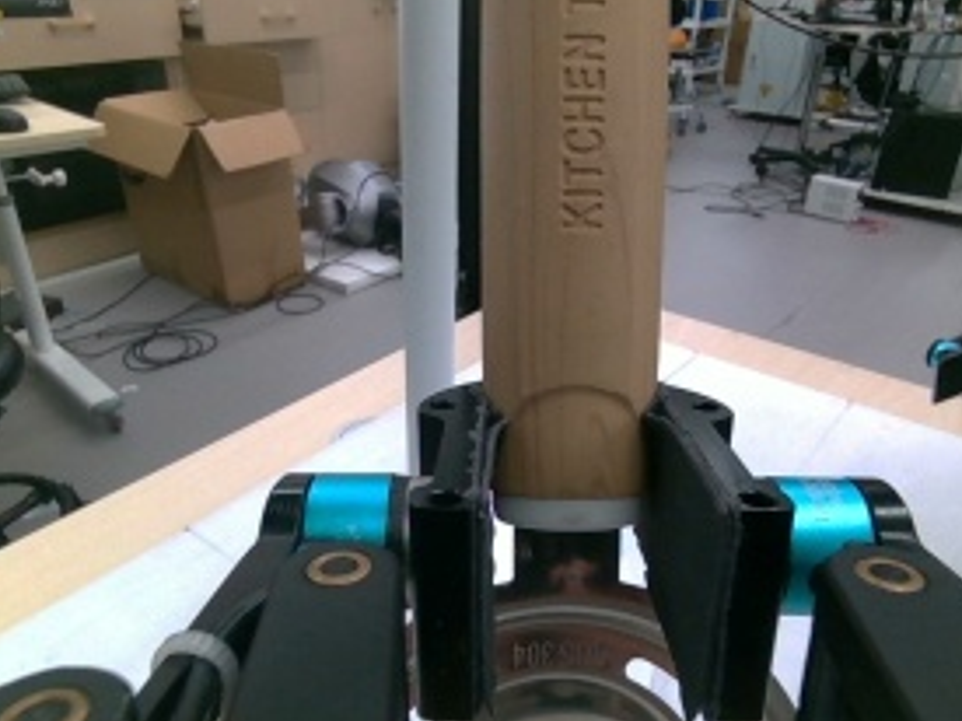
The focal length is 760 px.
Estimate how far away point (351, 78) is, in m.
2.933
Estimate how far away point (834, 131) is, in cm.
420.5
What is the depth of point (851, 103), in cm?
417.6
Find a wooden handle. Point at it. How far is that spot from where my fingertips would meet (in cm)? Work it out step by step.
Where the fingertips would meet: at (558, 463), depth ≈ 11.4 cm
Wooden handle: at (571, 43), depth ≈ 8.5 cm
Forward = object depth - fingertip depth = 8.5 - 11.4 = -2.9 cm
Right of the fingertips ≈ -0.1 cm
Down from the fingertips ≈ -4.9 cm
Distance = √(forward² + right² + down²) = √((-2.9)² + (-0.1)² + (-4.9)²) = 5.7 cm
